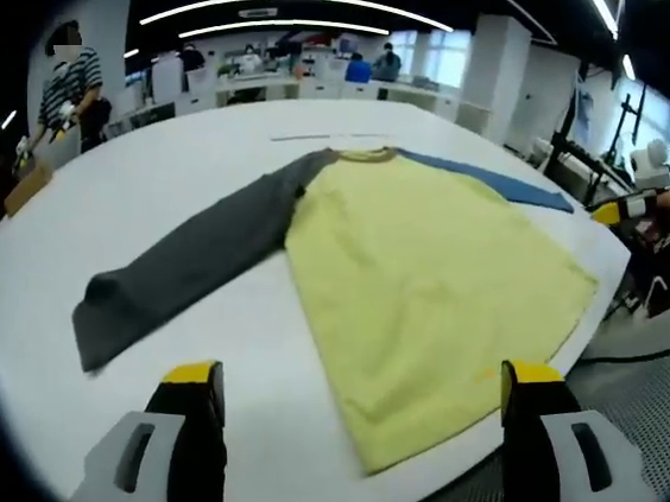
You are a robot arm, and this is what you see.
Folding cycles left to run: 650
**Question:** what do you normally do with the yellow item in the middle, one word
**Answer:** Wear

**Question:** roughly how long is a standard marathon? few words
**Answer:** About 42.2 km

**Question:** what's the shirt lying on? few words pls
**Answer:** A white table

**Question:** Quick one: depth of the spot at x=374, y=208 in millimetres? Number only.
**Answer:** 291

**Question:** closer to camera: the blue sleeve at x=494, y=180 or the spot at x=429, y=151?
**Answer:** blue sleeve at x=494, y=180

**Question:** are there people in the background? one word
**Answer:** Yes

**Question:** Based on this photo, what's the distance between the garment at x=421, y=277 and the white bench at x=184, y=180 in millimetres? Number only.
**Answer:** 371

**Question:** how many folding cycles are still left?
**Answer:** There are 650 folding cycles left to run.

